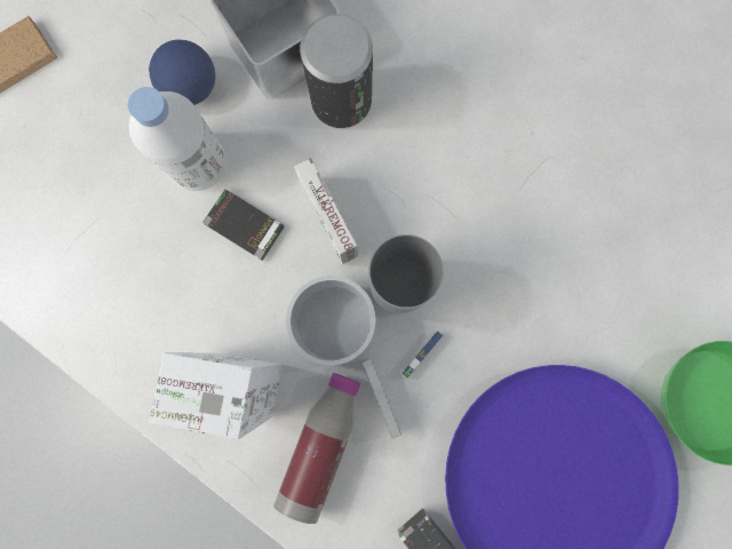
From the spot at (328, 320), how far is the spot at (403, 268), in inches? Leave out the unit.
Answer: 4
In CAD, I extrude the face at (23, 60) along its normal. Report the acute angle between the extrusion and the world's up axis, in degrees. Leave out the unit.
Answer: 1
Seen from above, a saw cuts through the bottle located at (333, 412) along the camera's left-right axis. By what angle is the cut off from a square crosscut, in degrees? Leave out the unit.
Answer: 21
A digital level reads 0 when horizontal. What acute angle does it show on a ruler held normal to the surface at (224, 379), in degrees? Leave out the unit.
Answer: 90
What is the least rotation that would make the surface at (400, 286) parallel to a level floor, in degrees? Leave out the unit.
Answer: 0
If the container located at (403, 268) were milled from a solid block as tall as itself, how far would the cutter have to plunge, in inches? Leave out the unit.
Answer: 4
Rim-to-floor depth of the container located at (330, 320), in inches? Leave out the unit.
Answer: 2
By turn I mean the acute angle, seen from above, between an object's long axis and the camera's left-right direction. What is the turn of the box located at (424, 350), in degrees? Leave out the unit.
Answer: 50
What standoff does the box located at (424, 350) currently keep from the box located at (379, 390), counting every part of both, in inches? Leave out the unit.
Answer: 1
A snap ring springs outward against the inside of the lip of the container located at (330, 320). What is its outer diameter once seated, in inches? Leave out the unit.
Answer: 3
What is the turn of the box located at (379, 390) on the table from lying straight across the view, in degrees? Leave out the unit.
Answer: 68
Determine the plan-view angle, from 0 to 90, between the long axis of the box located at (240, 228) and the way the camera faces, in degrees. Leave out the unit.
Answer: 58
